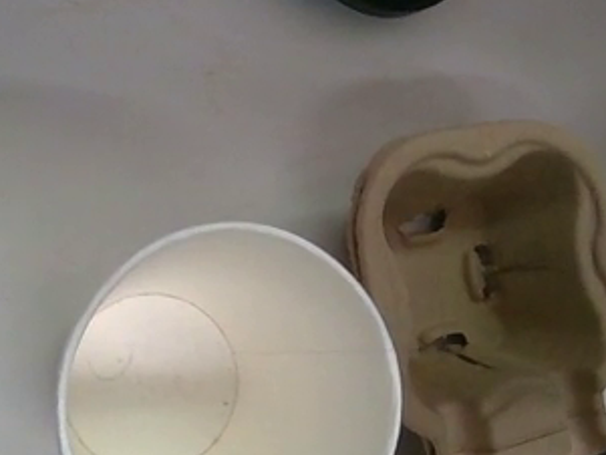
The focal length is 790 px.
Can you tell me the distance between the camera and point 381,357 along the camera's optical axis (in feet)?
0.670

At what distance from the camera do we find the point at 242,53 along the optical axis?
0.297m

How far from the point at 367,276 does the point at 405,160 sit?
0.131 ft

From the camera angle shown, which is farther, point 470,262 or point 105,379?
point 470,262

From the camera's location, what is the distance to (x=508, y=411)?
26.8 centimetres

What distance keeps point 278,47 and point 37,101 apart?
0.093m

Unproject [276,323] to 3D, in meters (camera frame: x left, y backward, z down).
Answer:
(0.008, -0.240, 0.029)

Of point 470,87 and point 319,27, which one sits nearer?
point 319,27

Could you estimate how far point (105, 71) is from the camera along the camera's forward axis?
274 millimetres

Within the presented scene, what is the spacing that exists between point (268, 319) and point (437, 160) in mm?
78

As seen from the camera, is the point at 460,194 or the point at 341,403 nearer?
the point at 341,403

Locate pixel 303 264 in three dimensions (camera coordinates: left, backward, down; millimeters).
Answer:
(0, -204, 10)

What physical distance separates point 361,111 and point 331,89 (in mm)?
15

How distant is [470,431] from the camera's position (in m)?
0.266

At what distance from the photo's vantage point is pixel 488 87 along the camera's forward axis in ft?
1.126

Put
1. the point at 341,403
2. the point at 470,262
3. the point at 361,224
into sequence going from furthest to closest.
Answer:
the point at 470,262 → the point at 361,224 → the point at 341,403

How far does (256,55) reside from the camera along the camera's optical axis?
299mm

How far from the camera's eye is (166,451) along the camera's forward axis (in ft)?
0.850

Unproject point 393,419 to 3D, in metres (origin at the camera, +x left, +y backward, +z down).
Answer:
(-0.023, -0.201, 0.049)

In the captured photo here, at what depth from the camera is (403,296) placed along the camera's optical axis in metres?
0.257

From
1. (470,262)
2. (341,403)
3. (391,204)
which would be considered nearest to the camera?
(341,403)

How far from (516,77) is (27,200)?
0.209 m

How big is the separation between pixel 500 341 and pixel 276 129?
11.8 cm
